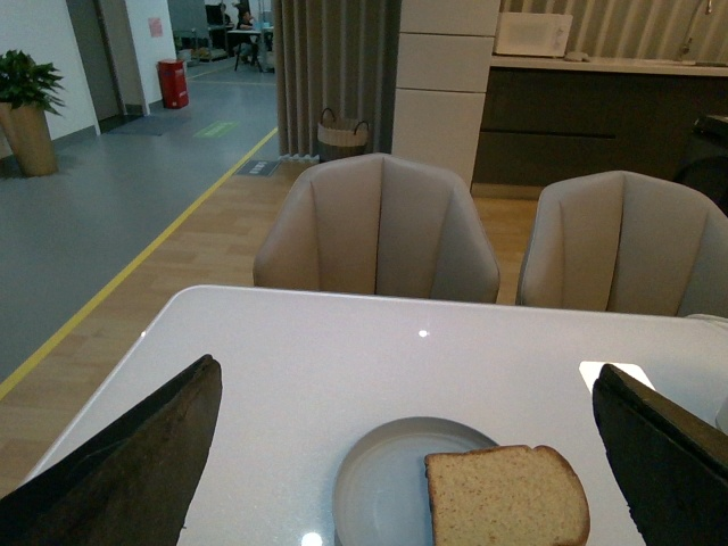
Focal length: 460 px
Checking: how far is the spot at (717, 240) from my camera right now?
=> 860 mm
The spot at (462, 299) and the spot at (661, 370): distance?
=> 345 mm
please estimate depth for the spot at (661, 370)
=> 657 mm
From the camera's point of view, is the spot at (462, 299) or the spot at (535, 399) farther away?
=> the spot at (462, 299)
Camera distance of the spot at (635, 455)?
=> 84 mm
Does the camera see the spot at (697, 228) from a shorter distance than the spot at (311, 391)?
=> no
